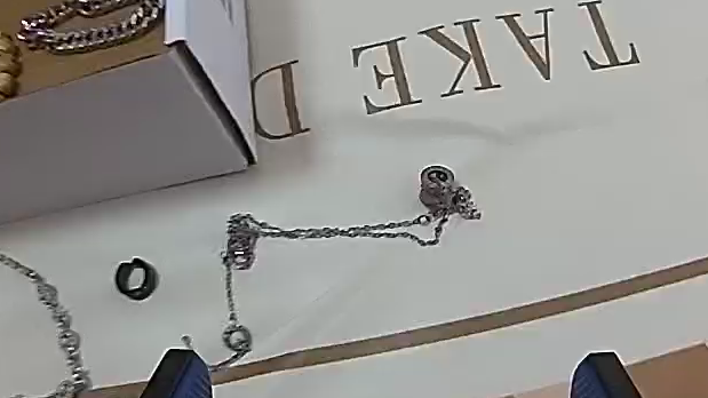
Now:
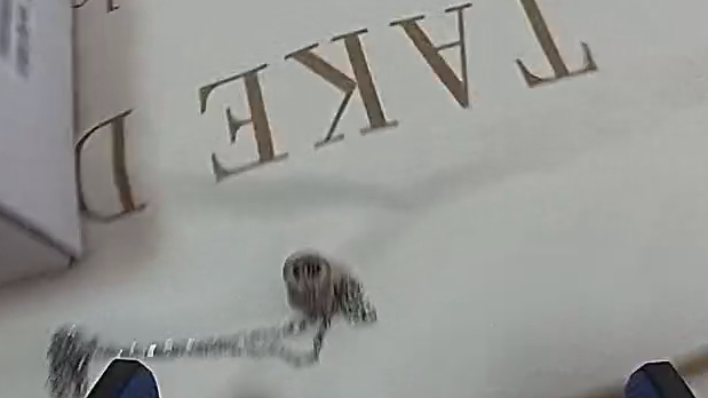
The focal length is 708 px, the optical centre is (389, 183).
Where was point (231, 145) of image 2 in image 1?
[378, 91]
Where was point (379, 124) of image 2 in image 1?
[487, 85]
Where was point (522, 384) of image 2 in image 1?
[581, 269]
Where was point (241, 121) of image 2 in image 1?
[386, 75]
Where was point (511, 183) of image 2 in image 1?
[578, 133]
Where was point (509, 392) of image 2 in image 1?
[572, 274]
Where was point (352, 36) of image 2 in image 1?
[468, 22]
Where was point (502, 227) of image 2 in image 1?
[571, 162]
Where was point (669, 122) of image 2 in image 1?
[689, 103]
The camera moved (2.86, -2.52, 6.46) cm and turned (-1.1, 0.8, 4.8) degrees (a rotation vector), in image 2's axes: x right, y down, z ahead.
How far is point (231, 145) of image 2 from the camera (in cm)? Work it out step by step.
Same point in image 1: (378, 91)
Lens distortion: small
Without the rotation = (378, 91) rotated by (1.1, -0.8, -4.8) degrees = (360, 79)
Disparity in x = 360 - 231 = 129 px
Pixels from centre = 360 - 389 = -29 px
Depth = (focal length · move right - pixels from centre · move ahead) / disparity = (708 · 2.86 - (-29) · 6.46) / 129 = (2024.88 - (-187.34)) / 129 = 2212.22 / 129 = 17.1 cm
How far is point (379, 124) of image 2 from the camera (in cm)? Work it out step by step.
Same point in image 1: (487, 85)
Lens distortion: small
Without the rotation = (487, 85) rotated by (1.1, -0.8, -4.8) degrees = (468, 64)
Disparity in x = 468 - 379 = 89 px
Pixels from centre = 468 - 389 = 79 px
Depth = (focal length · move right - pixels from centre · move ahead) / disparity = (708 · 2.86 - 79 · 6.46) / 89 = (2024.88 - 510.34) / 89 = 1514.54 / 89 = 17.0 cm
